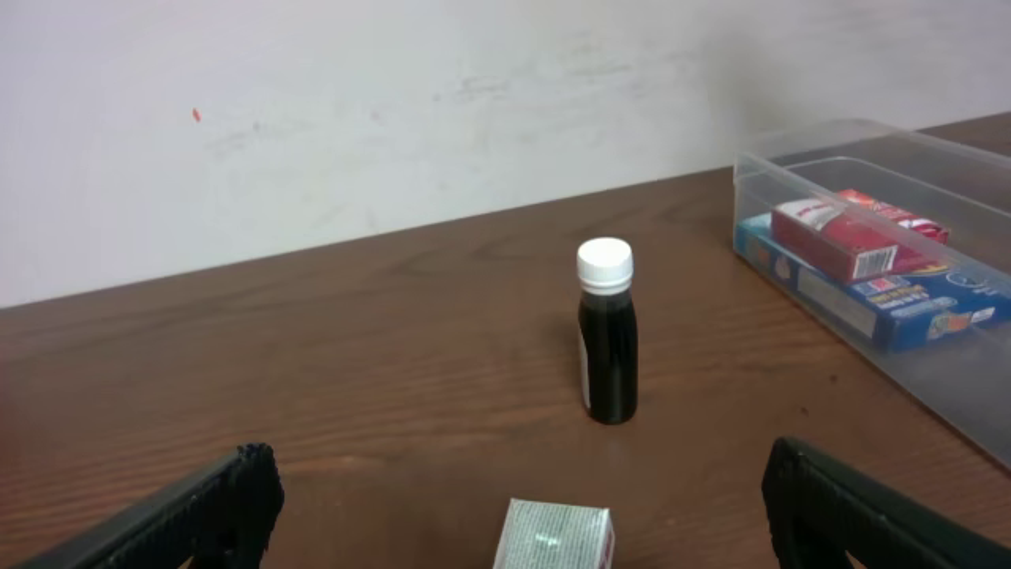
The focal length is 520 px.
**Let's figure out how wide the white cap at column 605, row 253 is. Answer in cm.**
3.0 cm.

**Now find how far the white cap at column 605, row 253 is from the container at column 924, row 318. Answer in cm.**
18.5 cm.

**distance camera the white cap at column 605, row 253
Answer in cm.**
27.7 cm.

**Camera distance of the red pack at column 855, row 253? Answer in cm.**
32.6 cm.

